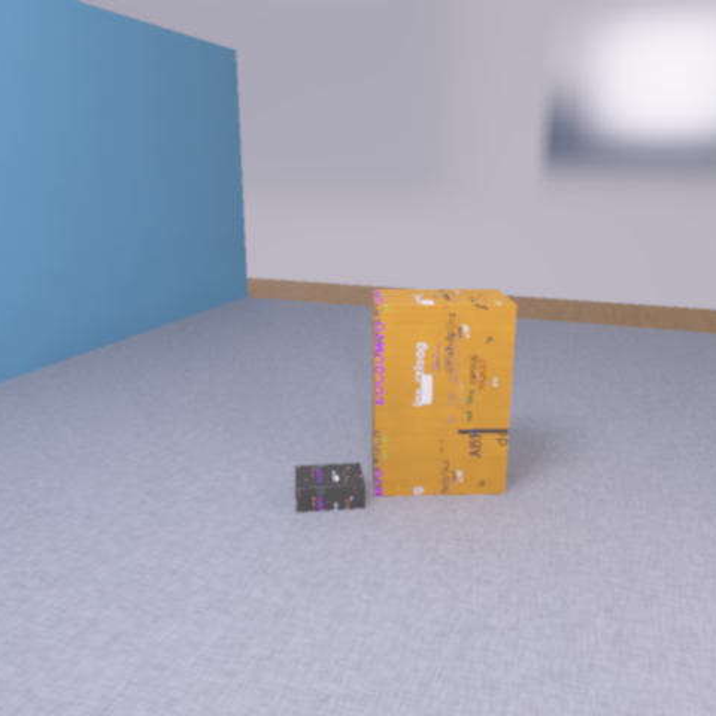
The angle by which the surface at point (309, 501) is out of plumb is 0°.
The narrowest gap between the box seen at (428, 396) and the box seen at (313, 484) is 1.1 centimetres.
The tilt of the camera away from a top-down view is 74°.
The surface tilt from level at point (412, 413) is 90°.
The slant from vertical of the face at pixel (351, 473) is 90°.
